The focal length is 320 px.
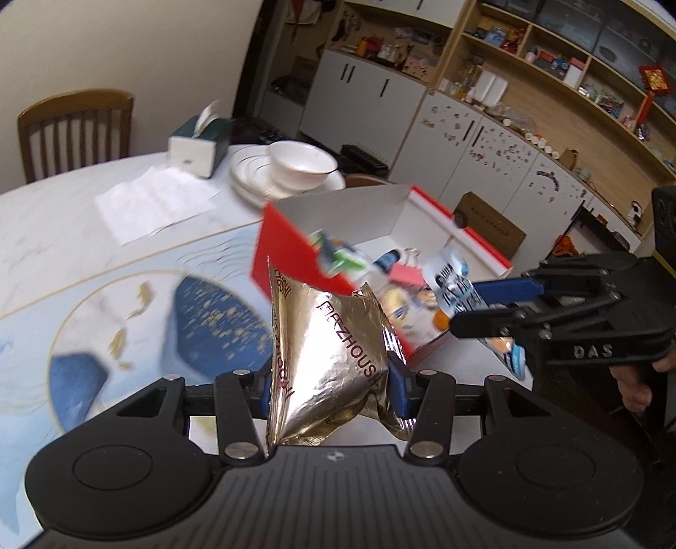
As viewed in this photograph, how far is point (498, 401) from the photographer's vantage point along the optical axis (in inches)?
3.03

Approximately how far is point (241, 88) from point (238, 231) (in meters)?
2.978

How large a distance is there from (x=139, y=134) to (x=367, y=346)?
1.300 m

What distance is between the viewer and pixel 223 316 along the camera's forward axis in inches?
12.89

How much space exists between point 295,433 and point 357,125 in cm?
240.4

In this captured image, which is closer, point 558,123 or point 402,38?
point 558,123

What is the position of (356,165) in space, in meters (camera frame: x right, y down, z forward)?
(0.159, -0.853, 2.223)

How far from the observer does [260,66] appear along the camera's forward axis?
254.4 cm

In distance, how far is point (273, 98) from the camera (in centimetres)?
264.8

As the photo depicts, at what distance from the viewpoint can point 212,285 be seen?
0.352 metres

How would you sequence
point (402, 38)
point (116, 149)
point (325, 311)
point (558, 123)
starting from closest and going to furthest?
1. point (325, 311)
2. point (116, 149)
3. point (558, 123)
4. point (402, 38)

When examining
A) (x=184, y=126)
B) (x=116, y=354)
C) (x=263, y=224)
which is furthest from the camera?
(x=184, y=126)

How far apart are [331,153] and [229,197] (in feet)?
7.300

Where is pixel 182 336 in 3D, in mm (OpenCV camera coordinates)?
(-154, 56, 292)

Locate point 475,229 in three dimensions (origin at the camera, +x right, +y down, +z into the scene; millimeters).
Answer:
(822, -307, 1707)

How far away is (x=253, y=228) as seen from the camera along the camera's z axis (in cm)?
45.2

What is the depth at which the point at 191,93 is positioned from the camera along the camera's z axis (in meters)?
1.016

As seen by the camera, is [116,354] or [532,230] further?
[532,230]

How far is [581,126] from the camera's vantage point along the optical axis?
1.356 meters

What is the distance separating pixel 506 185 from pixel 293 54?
7.172 feet

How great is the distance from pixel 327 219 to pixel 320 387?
1.043 feet

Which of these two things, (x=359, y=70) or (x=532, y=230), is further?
(x=359, y=70)

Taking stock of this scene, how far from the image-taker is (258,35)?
2277 millimetres
